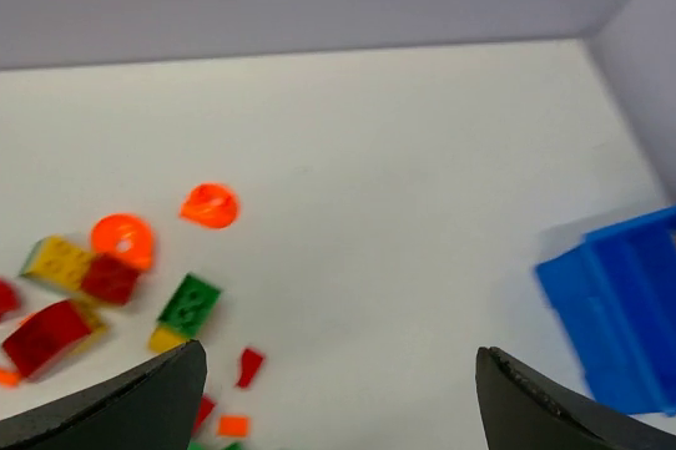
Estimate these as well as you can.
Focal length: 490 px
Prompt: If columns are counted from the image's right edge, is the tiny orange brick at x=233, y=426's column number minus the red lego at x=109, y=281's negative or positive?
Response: negative

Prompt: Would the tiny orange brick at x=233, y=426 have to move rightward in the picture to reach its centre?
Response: yes

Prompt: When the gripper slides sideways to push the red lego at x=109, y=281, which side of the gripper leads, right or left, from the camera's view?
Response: left

